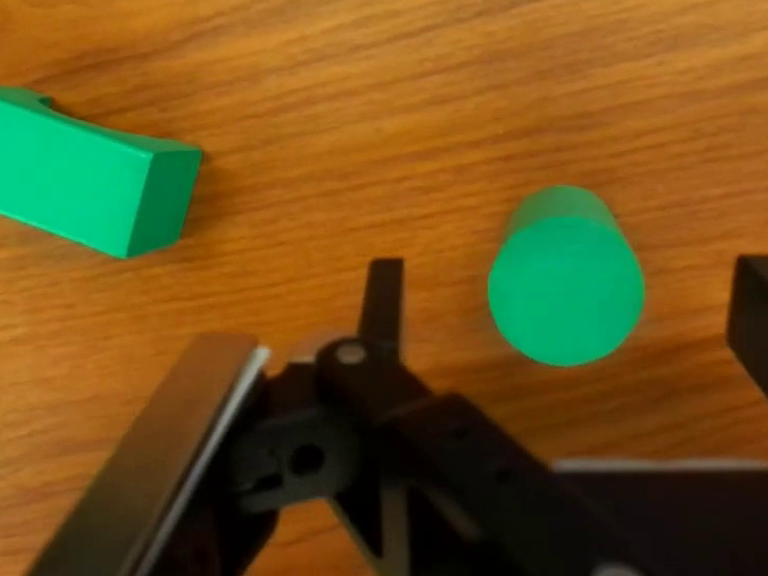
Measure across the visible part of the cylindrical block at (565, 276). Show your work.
True size ≈ 3.1 cm
Edge pixels: (493, 317), (628, 242)
Size in the image = sqrt((628 - 493)^2 + (317 - 242)^2) = 154 px
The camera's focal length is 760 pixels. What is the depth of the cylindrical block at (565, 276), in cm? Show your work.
Depth = focal length * true size / size in the image = 760 * 3.1 / 154 = 15.3 cm
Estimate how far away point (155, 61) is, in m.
0.22
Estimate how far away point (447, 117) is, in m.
0.21
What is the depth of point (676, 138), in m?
0.20
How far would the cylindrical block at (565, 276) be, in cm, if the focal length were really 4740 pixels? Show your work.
Depth = focal length * true size / size in the image = 4740 * 3.1 / 154 = 95.4 cm
